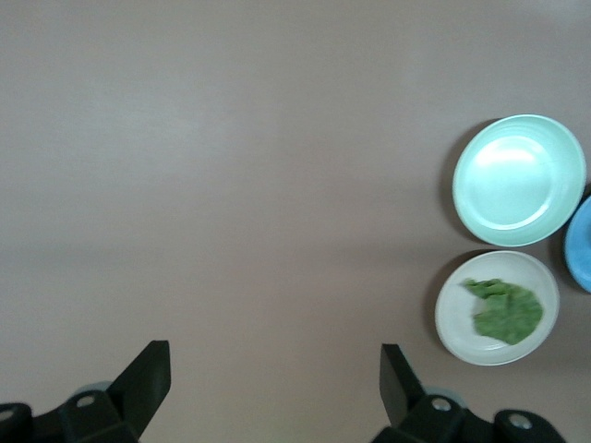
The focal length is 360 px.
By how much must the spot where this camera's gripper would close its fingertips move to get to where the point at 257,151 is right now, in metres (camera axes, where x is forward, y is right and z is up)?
(0.380, -0.052, 0.174)

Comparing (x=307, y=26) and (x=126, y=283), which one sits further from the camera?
(x=126, y=283)

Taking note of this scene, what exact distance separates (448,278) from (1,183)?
71.1 cm

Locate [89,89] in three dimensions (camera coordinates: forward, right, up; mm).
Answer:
(525, -309, 201)

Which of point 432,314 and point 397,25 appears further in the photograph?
point 432,314

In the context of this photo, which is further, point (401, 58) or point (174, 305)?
point (174, 305)

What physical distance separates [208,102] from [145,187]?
0.16 m

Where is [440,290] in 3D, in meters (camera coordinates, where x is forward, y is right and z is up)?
(0.591, 0.234, -0.107)

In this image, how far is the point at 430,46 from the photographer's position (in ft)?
1.71

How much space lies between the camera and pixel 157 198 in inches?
21.87

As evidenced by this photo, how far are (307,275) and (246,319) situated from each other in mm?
128

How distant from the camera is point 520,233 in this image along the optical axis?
1.826 feet

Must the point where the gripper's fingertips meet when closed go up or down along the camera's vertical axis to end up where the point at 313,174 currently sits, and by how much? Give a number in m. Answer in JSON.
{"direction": "up", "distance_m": 0.140}

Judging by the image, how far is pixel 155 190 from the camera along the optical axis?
0.55 metres

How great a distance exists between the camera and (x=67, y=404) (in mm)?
104

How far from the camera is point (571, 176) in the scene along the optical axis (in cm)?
53.7

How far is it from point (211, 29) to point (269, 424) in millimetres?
650

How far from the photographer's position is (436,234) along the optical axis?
573 millimetres

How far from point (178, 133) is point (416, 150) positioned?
1.192 ft

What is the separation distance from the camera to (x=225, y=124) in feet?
1.76

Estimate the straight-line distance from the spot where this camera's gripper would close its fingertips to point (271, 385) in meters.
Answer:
0.50

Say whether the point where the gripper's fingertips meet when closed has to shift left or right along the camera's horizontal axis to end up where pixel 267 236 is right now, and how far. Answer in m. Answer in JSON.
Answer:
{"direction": "left", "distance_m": 0.039}

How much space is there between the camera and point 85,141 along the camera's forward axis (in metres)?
0.54

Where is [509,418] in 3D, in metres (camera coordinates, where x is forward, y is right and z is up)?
(0.098, 0.058, -0.053)

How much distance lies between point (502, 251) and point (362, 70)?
0.35 m
